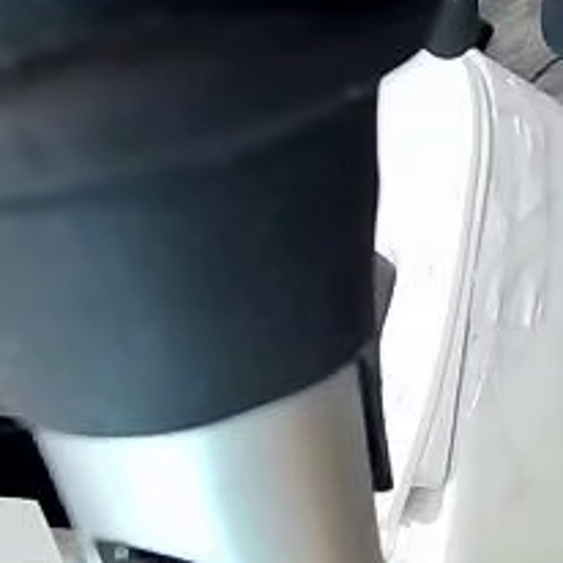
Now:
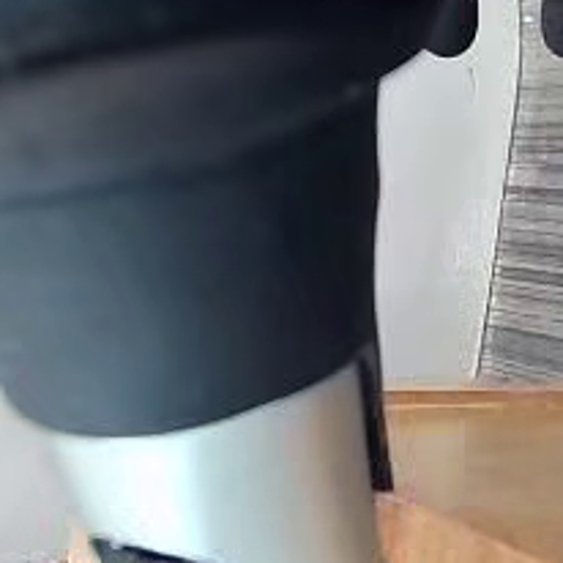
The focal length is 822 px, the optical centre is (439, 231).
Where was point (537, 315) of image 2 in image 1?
out of view
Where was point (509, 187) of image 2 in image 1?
out of view
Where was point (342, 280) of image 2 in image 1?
on the gripper
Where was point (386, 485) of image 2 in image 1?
on the gripper
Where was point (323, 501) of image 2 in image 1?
on the gripper
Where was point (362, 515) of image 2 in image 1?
on the gripper
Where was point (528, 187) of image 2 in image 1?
out of view
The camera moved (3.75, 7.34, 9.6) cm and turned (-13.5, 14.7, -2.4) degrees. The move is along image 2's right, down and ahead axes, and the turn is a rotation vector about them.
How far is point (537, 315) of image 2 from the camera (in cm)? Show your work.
Match in image 1: out of view, so can't triangulate
Estimated depth ≈ 69.0 cm
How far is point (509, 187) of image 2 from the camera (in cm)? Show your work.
Match in image 1: out of view, so can't triangulate
Estimated depth ≈ 73.0 cm
